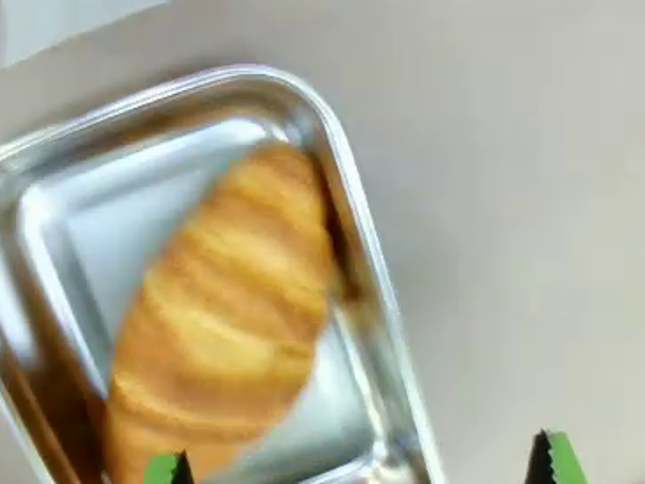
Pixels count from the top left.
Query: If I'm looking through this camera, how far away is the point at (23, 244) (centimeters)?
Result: 21.6 centimeters
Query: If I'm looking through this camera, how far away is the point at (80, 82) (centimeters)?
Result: 21.7 centimeters
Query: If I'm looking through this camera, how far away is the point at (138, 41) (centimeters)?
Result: 21.7 centimeters
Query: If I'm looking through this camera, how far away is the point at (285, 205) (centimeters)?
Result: 20.0 centimeters
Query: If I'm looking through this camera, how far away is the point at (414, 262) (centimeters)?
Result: 25.1 centimeters
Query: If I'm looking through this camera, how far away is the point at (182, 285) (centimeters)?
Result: 19.6 centimeters
